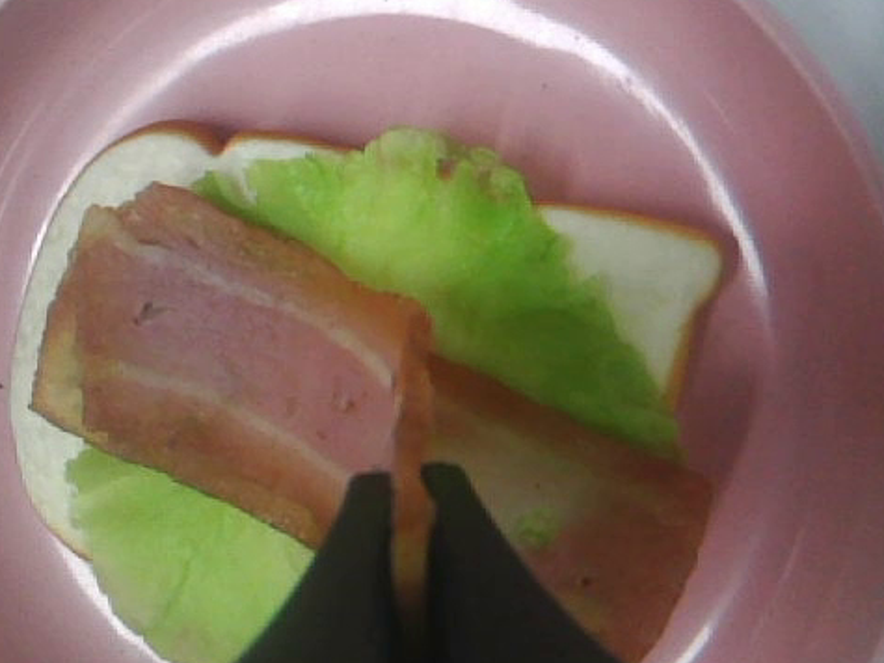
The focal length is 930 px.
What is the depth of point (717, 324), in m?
0.178
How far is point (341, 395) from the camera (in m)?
0.165
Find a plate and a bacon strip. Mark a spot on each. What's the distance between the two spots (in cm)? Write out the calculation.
Plate: at (542, 23), depth ~ 18.4 cm
Bacon strip: at (211, 352), depth ~ 17.3 cm
Difference in the image plane ~ 9.0 cm
Depth difference = 18.4 - 17.3 = 1.1 cm
Total distance = sqrt(difference in the image plane**2 + depth difference**2) = sqrt(9.0**2 + 1.1**2) = 9.1 cm
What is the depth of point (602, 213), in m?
0.174
